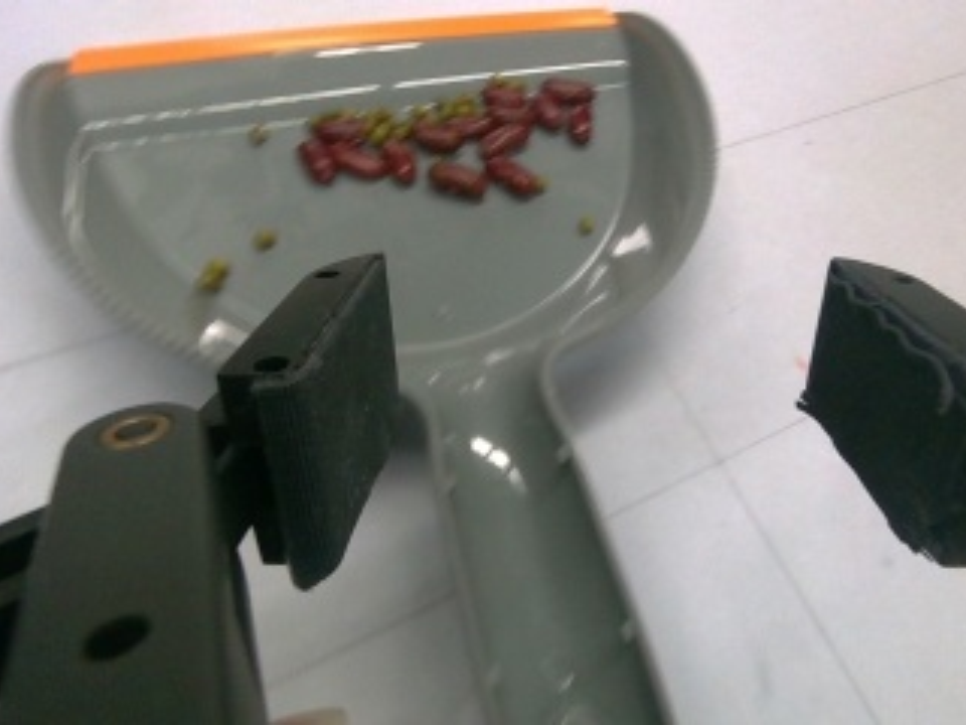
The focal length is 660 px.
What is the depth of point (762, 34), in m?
0.248
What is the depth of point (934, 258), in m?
0.209
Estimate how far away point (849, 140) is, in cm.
22.8
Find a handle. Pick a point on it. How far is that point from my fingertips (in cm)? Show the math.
Where the fingertips would meet: pixel (593, 334), depth: about 10.8 cm
Handle: pixel (553, 626), depth: about 14.4 cm
Ahead = object depth - fingertip depth = 14.4 - 10.8 = 3.6 cm
Right of the fingertips: about -0.7 cm
Down from the fingertips: about 6.3 cm
Distance = sqrt(ahead^2 + right^2 + down^2) = sqrt(3.6^2 + (-0.7)^2 + 6.3^2) = 7.3 cm
